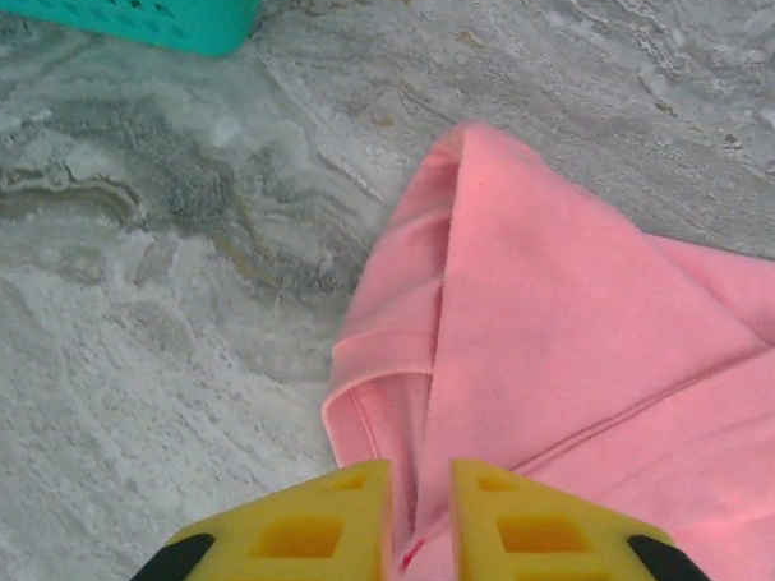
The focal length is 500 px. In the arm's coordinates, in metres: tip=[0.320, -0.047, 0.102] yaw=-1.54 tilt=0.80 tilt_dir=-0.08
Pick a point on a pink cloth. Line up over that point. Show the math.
Pink cloth: pixel (579, 351)
Where the gripper would land: (394, 482)
Gap right in the picture ≈ 0.070 m
Gap up in the picture ≈ 0.047 m
Picture right, in the arm's axes = (cos(yaw), sin(yaw)) = (cos(-1.54), sin(-1.54)) = (0.031, -1.000)
Picture up, in the arm's axes = (-sin(yaw), cos(yaw)) = (1.000, 0.031)
Move = gap right · picture right + gap up · picture up = 0.070 · (0.031, -1.000) + 0.047 · (1.000, 0.031) = (0.049, -0.069) m
Target = tip + move = (0.320, -0.047) + (0.049, -0.069) = (0.369, -0.116) m
Distance to move = √(0.049² + (-0.069)²) = 0.085 m
Lined up already (within 0.02 m)? 0.085 ≥ 0.02, so no
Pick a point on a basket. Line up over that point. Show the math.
Basket: pixel (195, 22)
Where the gripper would land: (394, 482)
Gap right in the picture ≈ -0.079 m
Gap up in the picture ≈ 0.165 m
Picture right, in the arm's axes = (cos(yaw), sin(yaw)) = (cos(-1.54), sin(-1.54)) = (0.031, -1.000)
Picture up, in the arm's axes = (-sin(yaw), cos(yaw)) = (1.000, 0.031)
Move = gap right · picture right + gap up · picture up = -0.079 · (0.031, -1.000) + 0.165 · (1.000, 0.031) = (0.163, 0.084) m
Target = tip + move = (0.320, -0.047) + (0.163, 0.084) = (0.483, 0.037) m
Distance to move = √(0.163² + 0.084²) = 0.183 m
Lined up already (within 0.02 m)? 0.183 ≥ 0.02, so no
